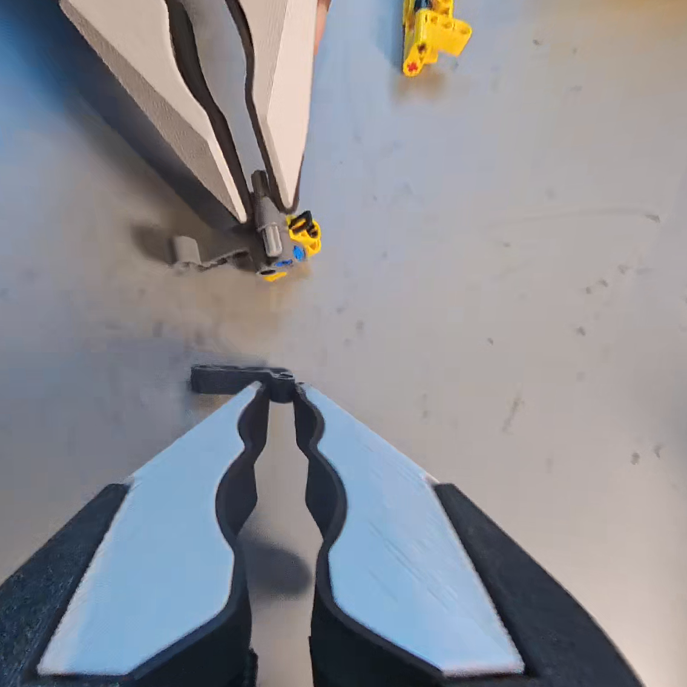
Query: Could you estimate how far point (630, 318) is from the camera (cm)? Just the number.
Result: 22.6
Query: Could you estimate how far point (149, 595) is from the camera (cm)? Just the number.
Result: 6.4
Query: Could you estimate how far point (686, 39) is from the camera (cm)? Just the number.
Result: 31.0
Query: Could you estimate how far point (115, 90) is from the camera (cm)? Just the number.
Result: 18.7
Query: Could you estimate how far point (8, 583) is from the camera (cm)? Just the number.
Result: 6.3
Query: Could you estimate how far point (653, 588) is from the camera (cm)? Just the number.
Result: 17.9
